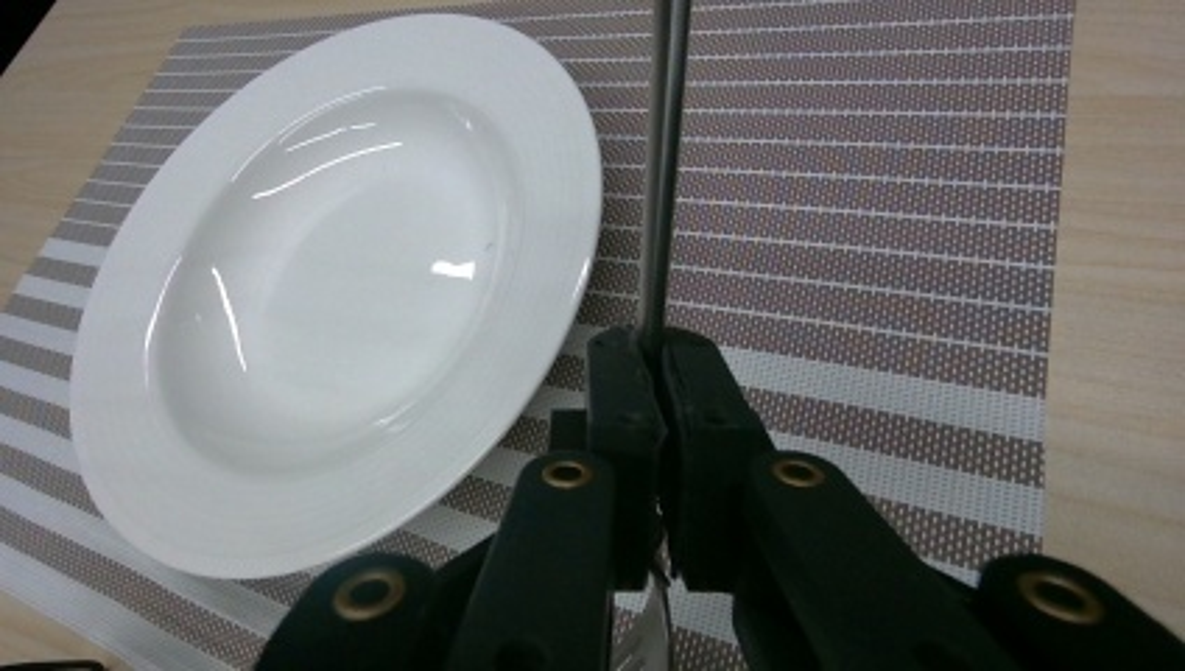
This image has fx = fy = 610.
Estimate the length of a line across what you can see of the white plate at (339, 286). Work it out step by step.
Actual size ≈ 20.2 cm
Opposite edges: (131, 541), (541, 49)
Size in pixels = √((541 − 131)² + (541 − 49)²) = 640 px
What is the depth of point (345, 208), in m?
0.248
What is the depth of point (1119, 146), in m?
0.169
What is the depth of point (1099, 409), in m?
0.147
